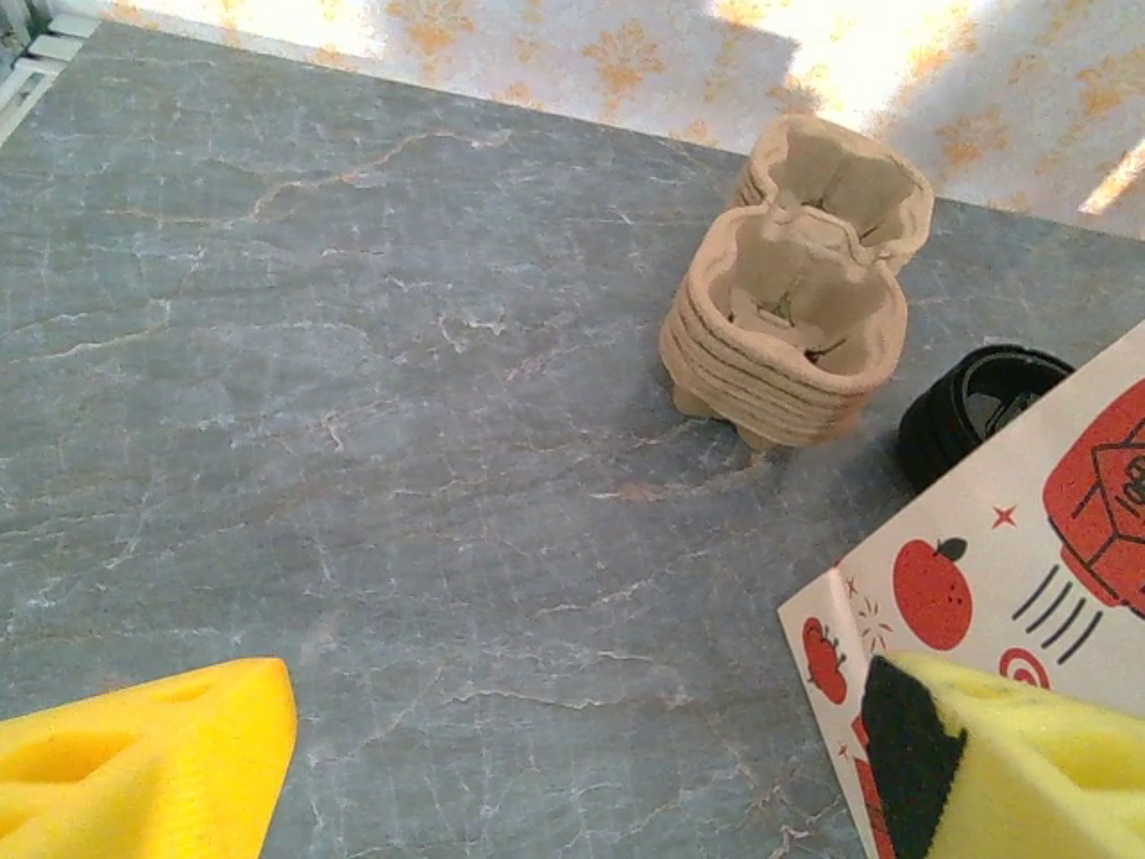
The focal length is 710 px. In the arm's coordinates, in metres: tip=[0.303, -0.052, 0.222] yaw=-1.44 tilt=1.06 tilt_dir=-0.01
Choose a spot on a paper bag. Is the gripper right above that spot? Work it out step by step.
Paper bag: pixel (1008, 573)
Spot straight below the gripper: (448, 829)
Gap right in the image ≈ 0.146 m
Gap up in the image ≈ 0.056 m
Image right, in the arm's axes = (cos(yaw), sin(yaw)) = (cos(-1.44), sin(-1.44)) = (0.130, -0.991)
Image up, in the arm's axes = (-sin(yaw), cos(yaw)) = (0.991, 0.130)
Move = gap right × image right + gap up × image up = 0.146 × (0.130, -0.991) + 0.056 × (0.991, 0.130) = (0.074, -0.137) m
New position = tip + move = (0.303, -0.052) + (0.074, -0.137) = (0.377, -0.189) m
Distance to move = √(0.074² + (-0.137)²) = 0.156 m
Lined up (within 0.02 m)? 0.156 ≥ 0.02, so no
